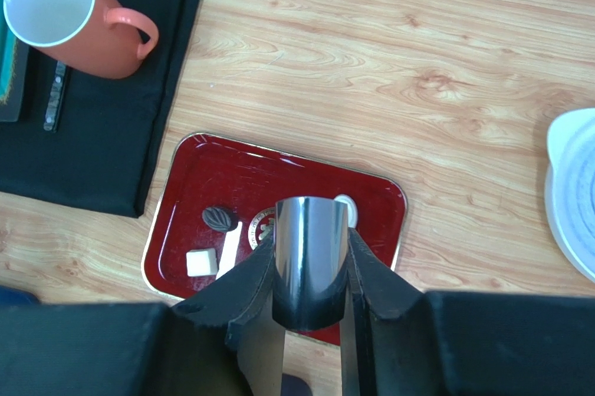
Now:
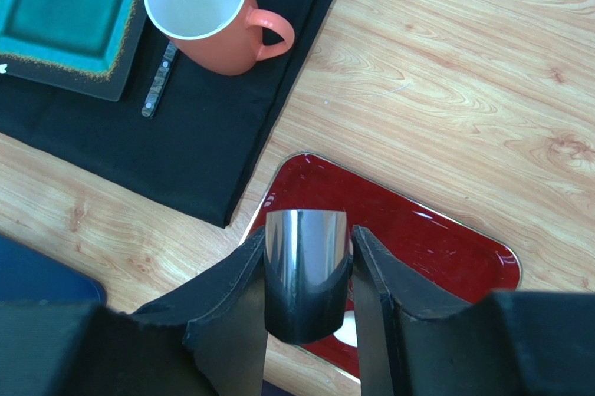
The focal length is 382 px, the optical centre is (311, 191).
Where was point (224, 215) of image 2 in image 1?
[134, 205]
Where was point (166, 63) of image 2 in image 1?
[59, 78]
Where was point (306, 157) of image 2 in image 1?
[198, 137]
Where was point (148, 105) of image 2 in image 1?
[49, 120]
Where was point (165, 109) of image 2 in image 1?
[65, 120]
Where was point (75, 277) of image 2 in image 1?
[8, 293]
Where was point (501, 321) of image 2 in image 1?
on the gripper
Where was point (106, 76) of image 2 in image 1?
[3, 100]
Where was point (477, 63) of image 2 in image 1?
[340, 24]
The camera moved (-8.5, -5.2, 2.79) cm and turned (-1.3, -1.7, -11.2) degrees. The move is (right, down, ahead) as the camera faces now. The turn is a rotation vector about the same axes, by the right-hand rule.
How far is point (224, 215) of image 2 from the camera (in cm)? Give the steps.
Match in image 1: (134, 205)
Lens distortion: small
Corrected for the turn = (134, 205) rotated by (1.3, 1.7, 11.2) degrees = (149, 163)
Disparity in x = 149 − 224 = -75 px
Pixels from centre = 149 − 311 = -162 px
Depth = (focal length × move right − pixels from centre × move ahead) ÷ disparity = (382 × (-8.5) − (-162) × 2.79) ÷ (-75) = (-3247 − (-451.98)) ÷ (-75) = -2795.02 ÷ (-75) = 37.3 cm
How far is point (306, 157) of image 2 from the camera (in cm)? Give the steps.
Match in image 1: (198, 137)
Lens distortion: small
Corrected for the turn = (198, 137) rotated by (1.3, 1.7, 11.2) degrees = (223, 109)
Disparity in x = 223 − 306 = -83 px
Pixels from centre = 223 − 311 = -88 px
Depth = (focal length × move right − pixels from centre × move ahead) ÷ disparity = (382 × (-8.5) − (-88) × 2.79) ÷ (-83) = (-3247 − (-245.52)) ÷ (-83) = -3001.48 ÷ (-83) = 36.2 cm
